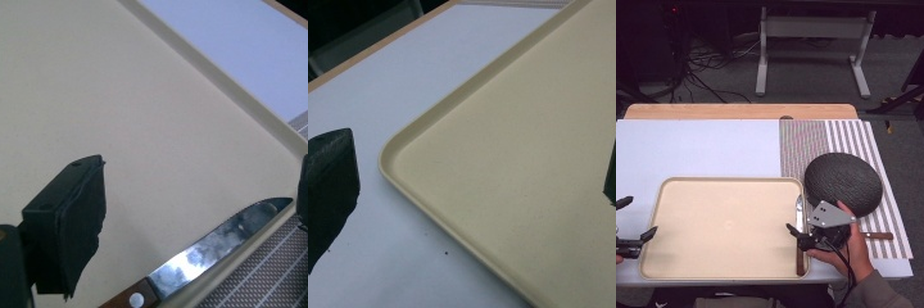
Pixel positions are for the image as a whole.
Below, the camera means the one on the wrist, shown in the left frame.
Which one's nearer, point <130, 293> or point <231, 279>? point <130, 293>
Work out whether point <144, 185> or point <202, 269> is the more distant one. point <144, 185>
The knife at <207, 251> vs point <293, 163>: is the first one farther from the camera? nope
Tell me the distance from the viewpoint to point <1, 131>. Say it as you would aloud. seven inches
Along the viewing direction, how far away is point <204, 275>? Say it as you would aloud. five inches
